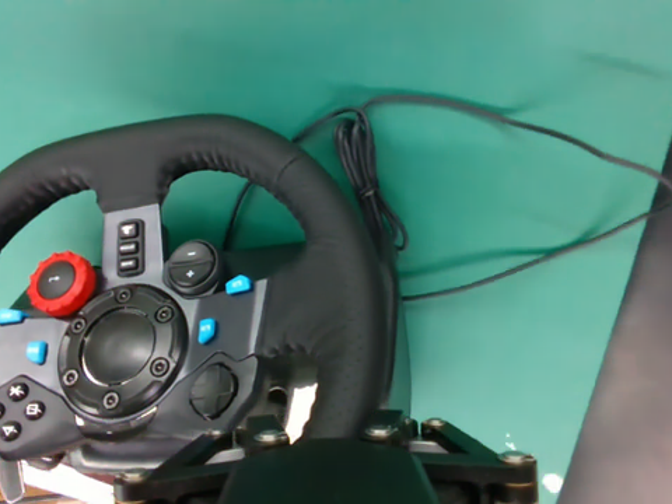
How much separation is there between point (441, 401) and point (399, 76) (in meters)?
0.25

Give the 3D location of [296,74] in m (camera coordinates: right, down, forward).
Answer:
(-0.027, -0.118, 0.424)

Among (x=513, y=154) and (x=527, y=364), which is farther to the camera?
(x=527, y=364)

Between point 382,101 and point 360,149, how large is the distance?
0.04 m

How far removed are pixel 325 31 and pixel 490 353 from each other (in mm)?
259

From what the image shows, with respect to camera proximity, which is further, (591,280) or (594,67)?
(591,280)

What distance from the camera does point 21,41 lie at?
0.44m

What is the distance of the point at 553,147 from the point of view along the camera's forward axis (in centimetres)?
41.8

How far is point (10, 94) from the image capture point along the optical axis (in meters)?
0.46

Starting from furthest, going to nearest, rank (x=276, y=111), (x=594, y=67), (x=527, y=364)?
(x=527, y=364) → (x=276, y=111) → (x=594, y=67)

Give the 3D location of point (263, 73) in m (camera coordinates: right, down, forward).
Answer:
(-0.048, -0.120, 0.426)

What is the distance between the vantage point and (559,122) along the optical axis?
41.1 cm

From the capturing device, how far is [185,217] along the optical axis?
1.547 feet

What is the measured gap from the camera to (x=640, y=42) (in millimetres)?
387

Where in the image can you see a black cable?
(528, 128)

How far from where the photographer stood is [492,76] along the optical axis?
1.336 ft

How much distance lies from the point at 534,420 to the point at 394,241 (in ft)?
0.60

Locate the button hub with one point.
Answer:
(125,349)

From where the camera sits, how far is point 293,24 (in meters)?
0.41
